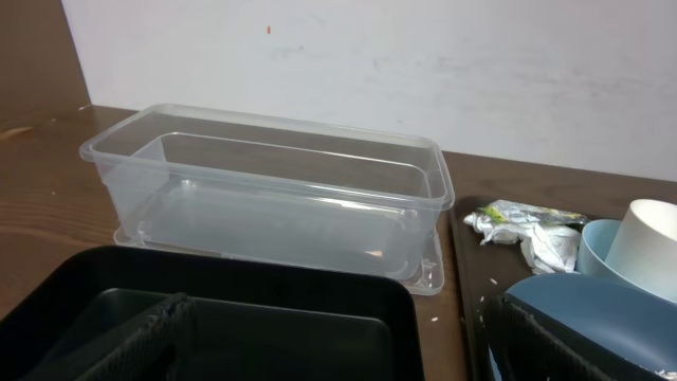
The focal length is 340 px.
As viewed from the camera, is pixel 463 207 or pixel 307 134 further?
pixel 463 207

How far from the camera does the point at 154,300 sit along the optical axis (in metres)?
0.286

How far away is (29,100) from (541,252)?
75.9 centimetres

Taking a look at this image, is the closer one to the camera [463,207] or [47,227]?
[47,227]

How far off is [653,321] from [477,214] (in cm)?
17.7

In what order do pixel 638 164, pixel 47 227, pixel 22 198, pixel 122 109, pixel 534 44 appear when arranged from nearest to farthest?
pixel 47 227
pixel 22 198
pixel 534 44
pixel 638 164
pixel 122 109

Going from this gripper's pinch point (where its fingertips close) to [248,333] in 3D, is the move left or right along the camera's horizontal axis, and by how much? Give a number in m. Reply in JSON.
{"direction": "left", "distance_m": 0.072}

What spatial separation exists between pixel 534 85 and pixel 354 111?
0.957 feet

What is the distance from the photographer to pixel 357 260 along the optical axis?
1.059ft

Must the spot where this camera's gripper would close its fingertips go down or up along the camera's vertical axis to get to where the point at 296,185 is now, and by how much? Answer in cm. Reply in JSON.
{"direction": "up", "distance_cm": 3.8}

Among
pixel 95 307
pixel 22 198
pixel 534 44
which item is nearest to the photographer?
pixel 95 307

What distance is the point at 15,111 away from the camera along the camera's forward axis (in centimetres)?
53.0

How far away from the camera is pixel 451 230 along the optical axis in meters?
0.408

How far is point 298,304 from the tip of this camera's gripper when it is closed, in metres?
0.210

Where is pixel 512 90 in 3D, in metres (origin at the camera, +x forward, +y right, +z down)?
(0.552, 0.277, -0.163)

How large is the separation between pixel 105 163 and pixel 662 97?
755mm

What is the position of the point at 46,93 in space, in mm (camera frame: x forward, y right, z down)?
(571, -495, -164)

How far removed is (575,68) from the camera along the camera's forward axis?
52.5 centimetres

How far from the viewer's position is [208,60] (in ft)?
1.919

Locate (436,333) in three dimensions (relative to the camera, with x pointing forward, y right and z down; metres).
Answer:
(0.285, 0.079, 0.119)

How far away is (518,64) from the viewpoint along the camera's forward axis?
53.1 centimetres

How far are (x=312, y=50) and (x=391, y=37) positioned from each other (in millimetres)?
128

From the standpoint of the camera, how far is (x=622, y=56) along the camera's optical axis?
0.511 metres

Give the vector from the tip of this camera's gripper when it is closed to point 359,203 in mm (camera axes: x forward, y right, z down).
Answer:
(186, 16, -23)

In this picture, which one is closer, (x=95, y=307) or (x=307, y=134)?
(x=95, y=307)

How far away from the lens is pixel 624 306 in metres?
0.279

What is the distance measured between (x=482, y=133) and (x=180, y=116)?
18.70 inches
